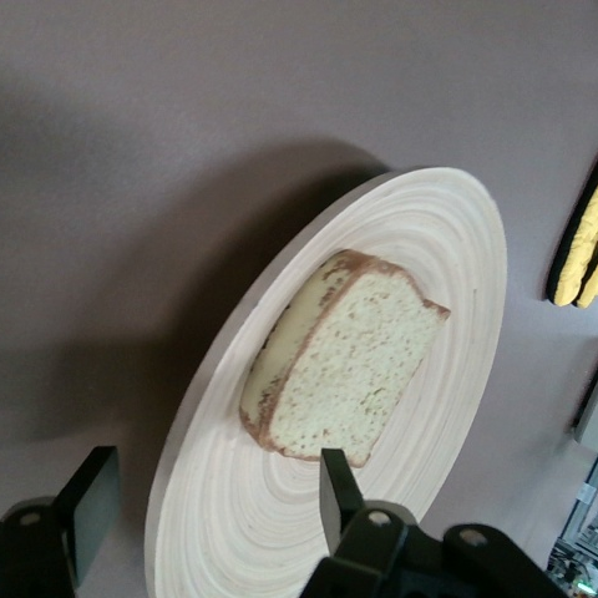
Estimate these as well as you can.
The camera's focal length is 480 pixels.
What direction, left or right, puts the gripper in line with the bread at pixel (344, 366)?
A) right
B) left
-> A
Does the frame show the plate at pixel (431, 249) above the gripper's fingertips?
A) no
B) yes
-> B
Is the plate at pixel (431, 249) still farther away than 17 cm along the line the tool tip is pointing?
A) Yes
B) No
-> B
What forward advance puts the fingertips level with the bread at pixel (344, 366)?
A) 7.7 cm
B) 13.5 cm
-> A
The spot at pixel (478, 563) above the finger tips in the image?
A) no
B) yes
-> A
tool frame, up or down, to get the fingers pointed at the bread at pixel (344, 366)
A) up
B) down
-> A
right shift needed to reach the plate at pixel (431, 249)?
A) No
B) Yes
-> B
